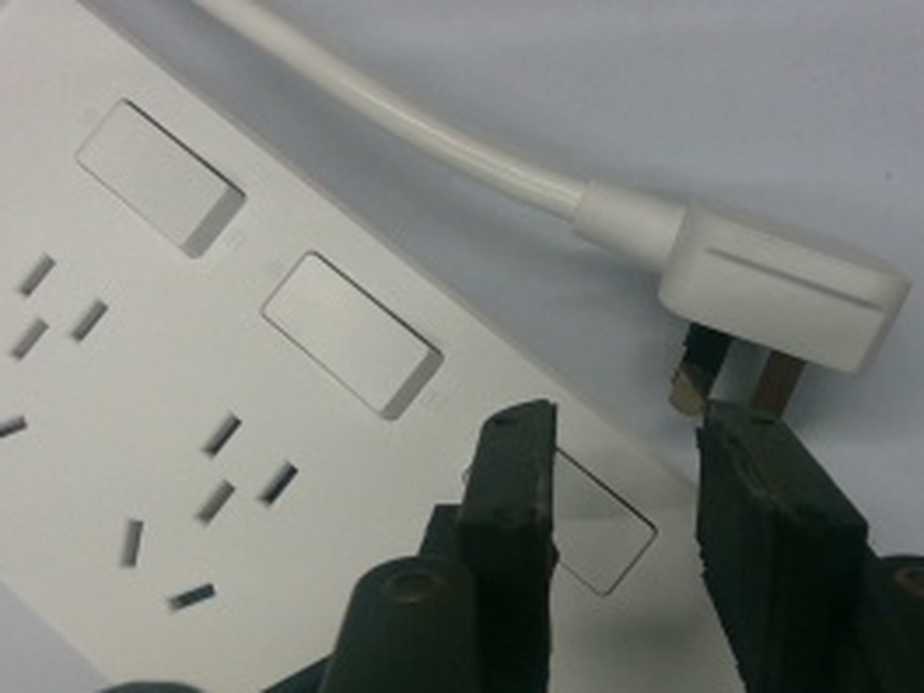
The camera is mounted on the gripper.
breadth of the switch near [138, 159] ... 13 mm.
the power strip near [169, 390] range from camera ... 126 mm.
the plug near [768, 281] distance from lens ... 111 mm.
